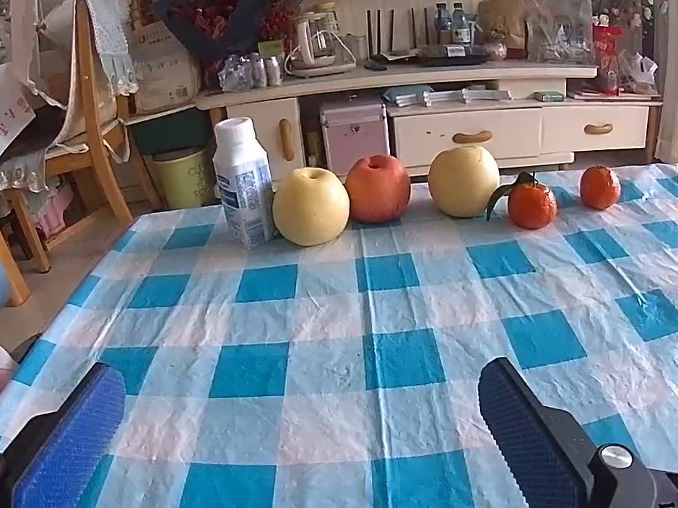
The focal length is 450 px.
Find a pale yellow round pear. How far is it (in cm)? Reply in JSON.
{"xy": [311, 206], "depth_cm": 43.4}
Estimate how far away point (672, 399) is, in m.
0.21
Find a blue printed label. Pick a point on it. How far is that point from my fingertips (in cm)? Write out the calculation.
Where the fingertips would meet: pixel (304, 358), depth ~ 13.1 cm
Blue printed label: pixel (242, 184), depth ~ 44.3 cm
Forward = object depth - fingertip depth = 44.3 - 13.1 = 31.2 cm
Right of the fingertips ~ -6.2 cm
Down from the fingertips ~ -9.3 cm
Distance = sqrt(forward**2 + right**2 + down**2) = sqrt(31.2**2 + (-6.2)**2 + (-9.3)**2) = 33.1 cm
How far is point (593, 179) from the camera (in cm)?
43.1
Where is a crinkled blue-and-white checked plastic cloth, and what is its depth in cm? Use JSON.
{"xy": [302, 343], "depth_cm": 33.9}
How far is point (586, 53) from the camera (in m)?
1.28
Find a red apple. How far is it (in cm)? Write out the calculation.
Location: (378, 187)
Opposite edges: (372, 155), (384, 222)
Span in the image = sqrt((384 - 372)**2 + (222 - 155)**2) = 68 px
Real span ~ 7.5 cm
Depth = focal length * real span / span in the image = 450 * 7.5 / 68 = 49.6 cm
